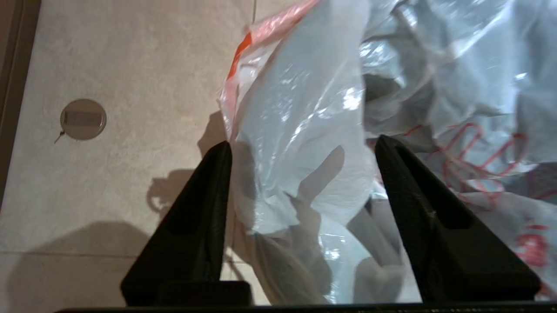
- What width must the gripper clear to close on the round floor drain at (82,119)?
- 6.0 cm
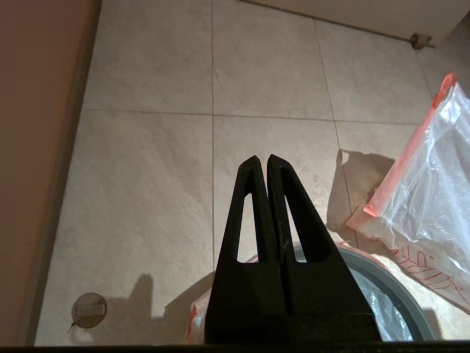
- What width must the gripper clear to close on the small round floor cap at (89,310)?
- 6.3 cm
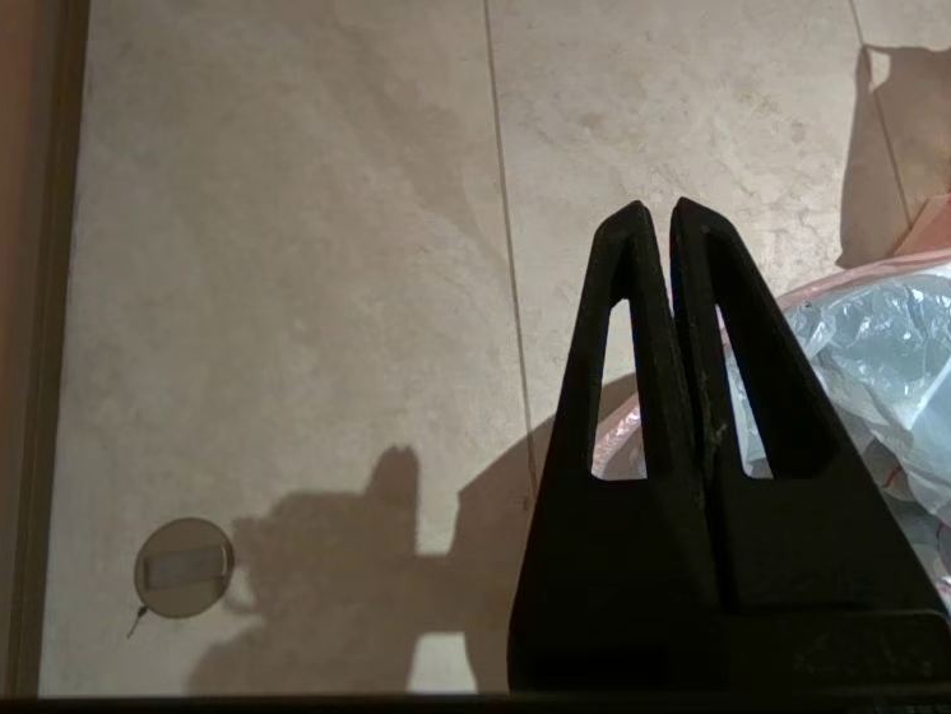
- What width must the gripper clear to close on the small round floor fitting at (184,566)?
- 6.2 cm
